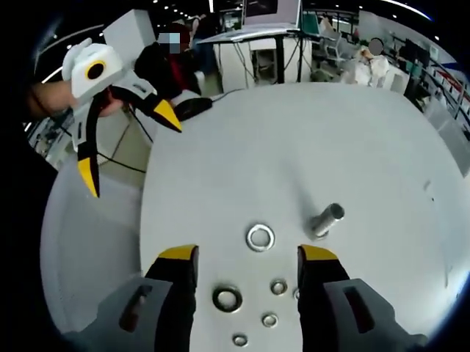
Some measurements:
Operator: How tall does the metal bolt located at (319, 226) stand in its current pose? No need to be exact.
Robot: Around 3 in
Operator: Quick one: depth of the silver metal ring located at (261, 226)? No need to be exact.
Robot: Around 7 in
